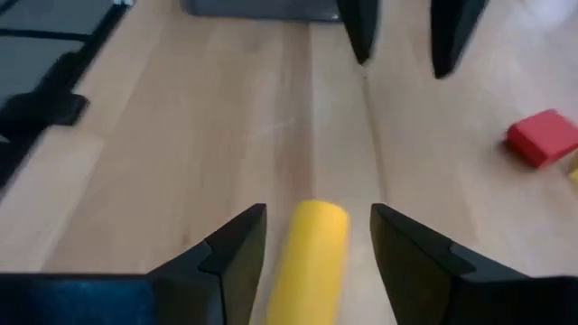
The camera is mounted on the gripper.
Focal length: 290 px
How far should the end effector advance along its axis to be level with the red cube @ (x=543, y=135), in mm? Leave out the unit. 82
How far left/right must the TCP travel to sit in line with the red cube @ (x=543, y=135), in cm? right by 14.9
